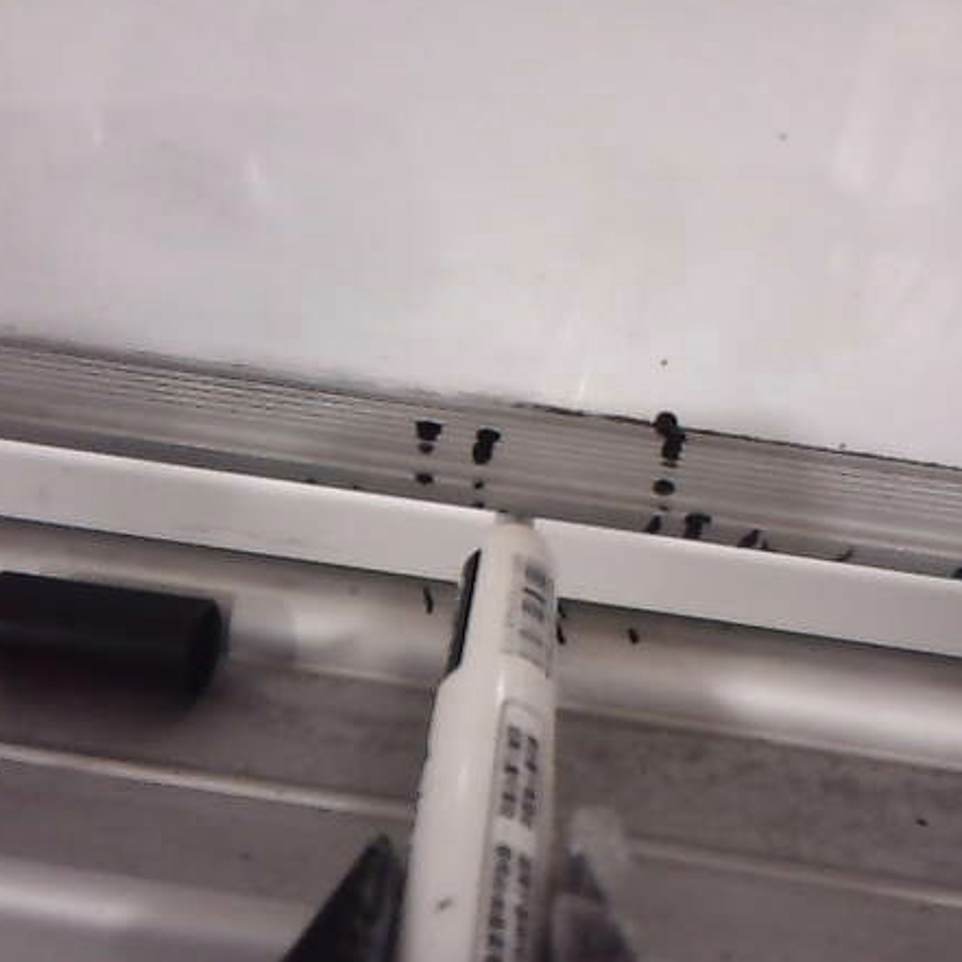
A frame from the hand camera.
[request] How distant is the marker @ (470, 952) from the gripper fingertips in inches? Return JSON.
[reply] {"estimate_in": 0.5}
